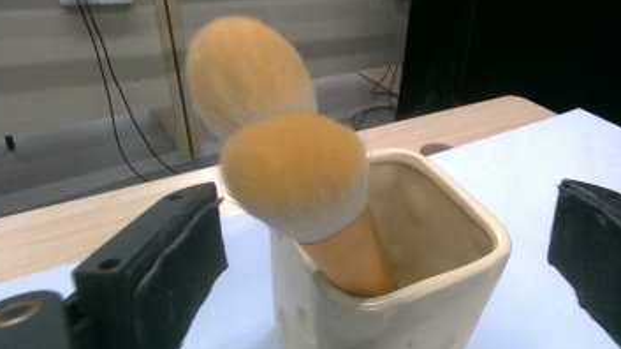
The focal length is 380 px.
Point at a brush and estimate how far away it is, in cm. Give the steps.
Pixel: (250, 85)
Edge pixels: (191, 87), (297, 56)
Size in the image = sqrt((297 - 191)**2 + (87 - 56)**2) = 110 px
Actual size ~ 3.7 cm
Distance = focal length * actual size / size in the image = 380 * 3.7 / 110 = 12.8 cm
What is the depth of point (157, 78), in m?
1.231
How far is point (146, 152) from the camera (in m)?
1.432
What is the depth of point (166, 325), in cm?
6.8
